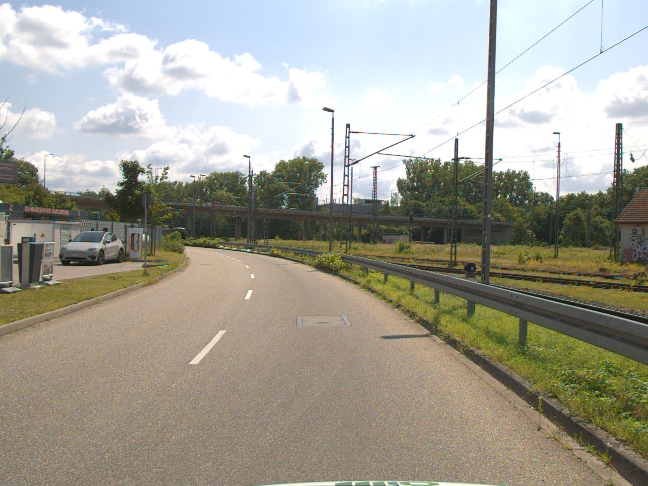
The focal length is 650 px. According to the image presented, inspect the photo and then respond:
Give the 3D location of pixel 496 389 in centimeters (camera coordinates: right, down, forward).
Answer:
(179, 145, 673)

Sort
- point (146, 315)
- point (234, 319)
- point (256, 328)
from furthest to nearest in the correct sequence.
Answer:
point (146, 315), point (234, 319), point (256, 328)

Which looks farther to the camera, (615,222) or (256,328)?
(615,222)

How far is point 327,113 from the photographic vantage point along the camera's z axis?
46019 millimetres

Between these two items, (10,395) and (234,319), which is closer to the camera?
(10,395)

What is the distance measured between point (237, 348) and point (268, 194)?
57.7m

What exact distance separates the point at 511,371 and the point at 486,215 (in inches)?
401

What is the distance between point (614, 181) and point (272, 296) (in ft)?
166

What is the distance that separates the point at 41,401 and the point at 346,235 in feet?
97.2

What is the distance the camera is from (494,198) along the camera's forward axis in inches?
651

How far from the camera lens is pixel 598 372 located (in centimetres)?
604

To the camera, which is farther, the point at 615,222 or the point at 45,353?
the point at 615,222

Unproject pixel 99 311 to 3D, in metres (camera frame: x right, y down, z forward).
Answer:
(-4.85, 1.42, 14.41)

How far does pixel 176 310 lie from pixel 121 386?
772 cm

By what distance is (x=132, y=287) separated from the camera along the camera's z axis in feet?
66.1

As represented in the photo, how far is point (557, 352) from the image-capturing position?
297 inches

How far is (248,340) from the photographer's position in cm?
1017

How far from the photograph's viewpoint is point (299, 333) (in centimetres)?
1093

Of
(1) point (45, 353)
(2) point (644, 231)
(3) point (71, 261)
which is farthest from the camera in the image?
(2) point (644, 231)

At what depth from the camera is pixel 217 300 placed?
16.9 meters

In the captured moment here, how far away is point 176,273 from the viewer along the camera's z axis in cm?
3007

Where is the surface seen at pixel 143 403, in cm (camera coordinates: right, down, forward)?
(-169, 143, 621)

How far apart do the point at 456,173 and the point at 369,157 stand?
1179 cm
